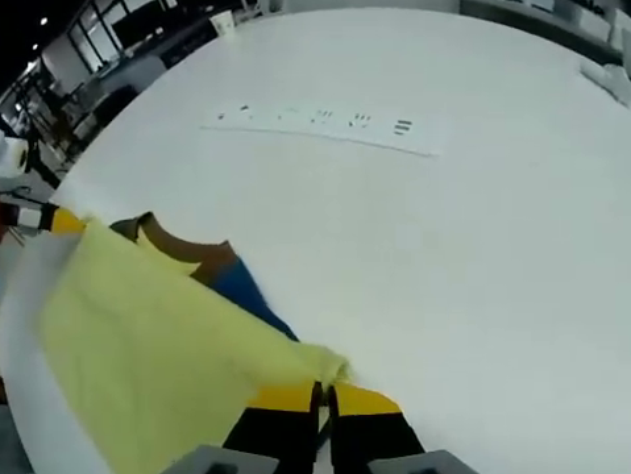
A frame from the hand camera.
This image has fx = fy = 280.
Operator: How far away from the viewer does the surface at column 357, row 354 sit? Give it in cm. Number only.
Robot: 14.4
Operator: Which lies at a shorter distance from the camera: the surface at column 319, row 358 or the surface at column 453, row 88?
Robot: surface at column 319, row 358
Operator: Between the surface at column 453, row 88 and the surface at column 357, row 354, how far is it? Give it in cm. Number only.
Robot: 30.1
